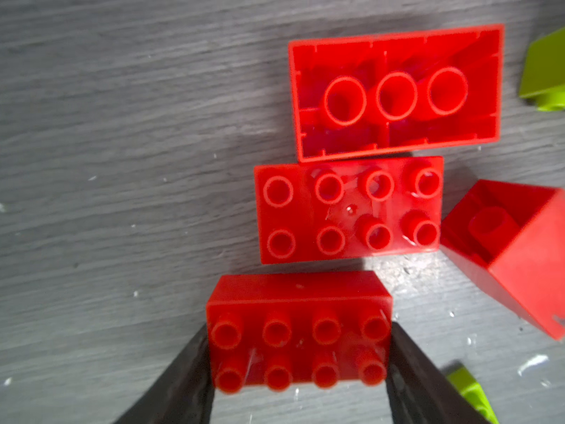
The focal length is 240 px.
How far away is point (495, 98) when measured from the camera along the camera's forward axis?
0.219 feet

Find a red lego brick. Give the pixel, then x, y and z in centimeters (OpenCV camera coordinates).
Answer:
(299, 331), at (0.6, 3.8, 8.3)

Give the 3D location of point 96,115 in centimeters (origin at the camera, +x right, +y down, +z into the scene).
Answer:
(-6.9, -3.4, 9.1)

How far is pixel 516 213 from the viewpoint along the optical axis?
7.2 centimetres

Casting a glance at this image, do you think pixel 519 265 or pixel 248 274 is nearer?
pixel 519 265

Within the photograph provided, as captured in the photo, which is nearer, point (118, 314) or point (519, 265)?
point (519, 265)

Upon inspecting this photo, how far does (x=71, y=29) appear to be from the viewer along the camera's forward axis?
8.5 cm

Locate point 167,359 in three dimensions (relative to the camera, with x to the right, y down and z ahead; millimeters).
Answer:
(-51, 61, 112)

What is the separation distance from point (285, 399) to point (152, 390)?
0.07 metres

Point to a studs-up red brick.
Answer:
(349, 209)

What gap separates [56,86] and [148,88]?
0.03 metres

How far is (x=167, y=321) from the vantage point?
108mm

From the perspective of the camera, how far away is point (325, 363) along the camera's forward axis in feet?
0.26

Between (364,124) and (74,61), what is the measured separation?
0.347ft

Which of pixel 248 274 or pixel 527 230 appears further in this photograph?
pixel 248 274

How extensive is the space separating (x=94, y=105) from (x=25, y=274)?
0.07 metres

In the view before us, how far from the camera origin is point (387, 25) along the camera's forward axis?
84 mm

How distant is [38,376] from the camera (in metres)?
0.11

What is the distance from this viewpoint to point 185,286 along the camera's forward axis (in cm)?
10.5
